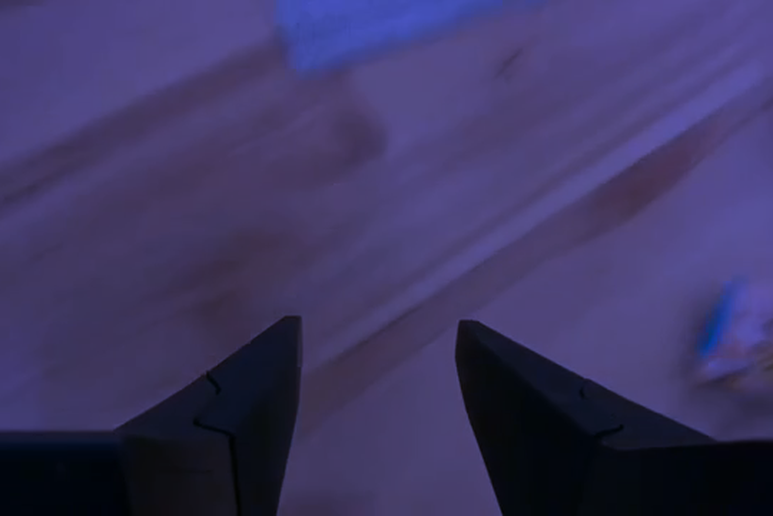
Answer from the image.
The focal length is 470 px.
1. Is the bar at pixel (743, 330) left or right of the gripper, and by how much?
Right by 14.1 cm
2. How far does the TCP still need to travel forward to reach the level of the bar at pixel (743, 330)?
About 5.9 cm
